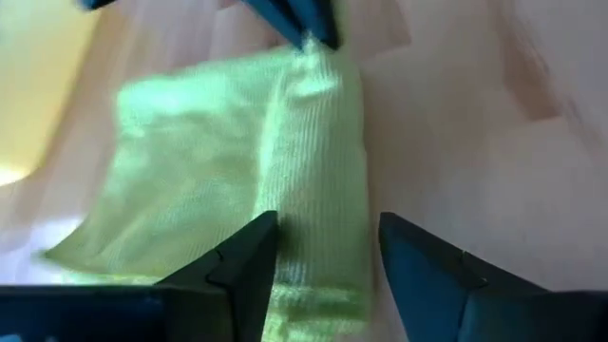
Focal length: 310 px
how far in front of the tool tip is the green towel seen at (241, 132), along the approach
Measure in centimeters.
6.5 cm
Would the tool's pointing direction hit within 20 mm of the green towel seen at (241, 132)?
Nope
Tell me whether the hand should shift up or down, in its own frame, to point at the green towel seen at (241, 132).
Up
